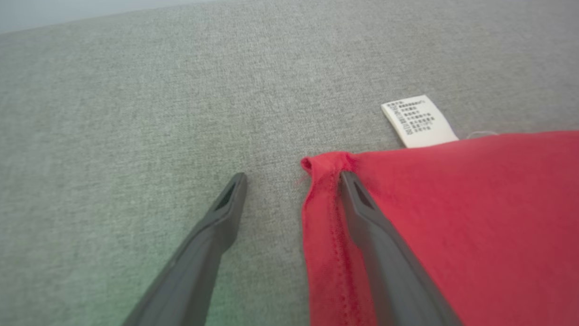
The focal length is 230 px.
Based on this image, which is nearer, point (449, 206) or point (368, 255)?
point (368, 255)

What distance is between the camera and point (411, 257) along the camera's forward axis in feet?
0.214

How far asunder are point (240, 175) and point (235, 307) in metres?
0.049

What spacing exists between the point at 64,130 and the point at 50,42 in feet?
0.249

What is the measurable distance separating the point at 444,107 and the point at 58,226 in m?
0.183

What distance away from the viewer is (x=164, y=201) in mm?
91

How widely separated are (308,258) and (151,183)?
0.071 metres

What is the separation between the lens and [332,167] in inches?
3.96

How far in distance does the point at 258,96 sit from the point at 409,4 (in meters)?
0.132

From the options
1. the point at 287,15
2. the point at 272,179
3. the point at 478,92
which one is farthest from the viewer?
the point at 287,15

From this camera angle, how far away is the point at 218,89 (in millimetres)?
115

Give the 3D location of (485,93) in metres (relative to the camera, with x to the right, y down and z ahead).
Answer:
(0.107, -0.038, 0.121)

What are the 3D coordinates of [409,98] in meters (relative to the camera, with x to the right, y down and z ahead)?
(0.062, -0.033, 0.117)

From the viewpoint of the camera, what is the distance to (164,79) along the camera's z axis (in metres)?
0.118

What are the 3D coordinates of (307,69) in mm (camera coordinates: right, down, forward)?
(9, -49, 122)

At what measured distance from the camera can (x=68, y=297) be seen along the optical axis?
0.252 ft

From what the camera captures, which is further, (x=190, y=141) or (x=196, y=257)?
(x=190, y=141)

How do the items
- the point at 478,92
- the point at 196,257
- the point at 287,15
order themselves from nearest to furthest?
the point at 196,257 → the point at 478,92 → the point at 287,15

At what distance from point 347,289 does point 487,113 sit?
11.4 centimetres

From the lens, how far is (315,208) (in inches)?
3.71

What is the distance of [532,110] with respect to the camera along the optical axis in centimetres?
11.8

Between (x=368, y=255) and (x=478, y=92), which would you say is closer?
(x=368, y=255)

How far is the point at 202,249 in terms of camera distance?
2.66 inches
